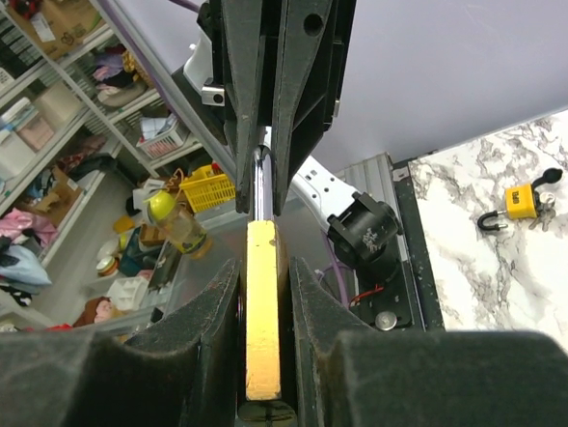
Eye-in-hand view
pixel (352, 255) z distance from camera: 49.9 cm
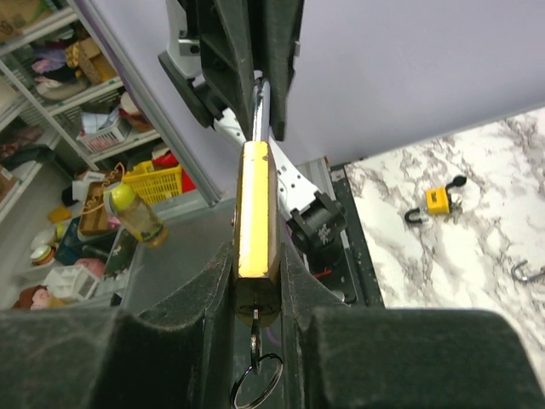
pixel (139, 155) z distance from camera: 238.0 cm
